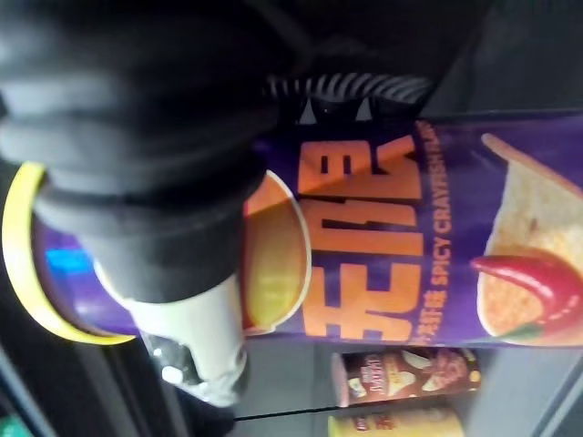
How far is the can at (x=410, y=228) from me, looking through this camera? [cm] 7.3 centimeters
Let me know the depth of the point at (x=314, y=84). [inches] 2.9 inches
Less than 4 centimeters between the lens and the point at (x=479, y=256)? no
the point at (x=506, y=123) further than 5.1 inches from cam no
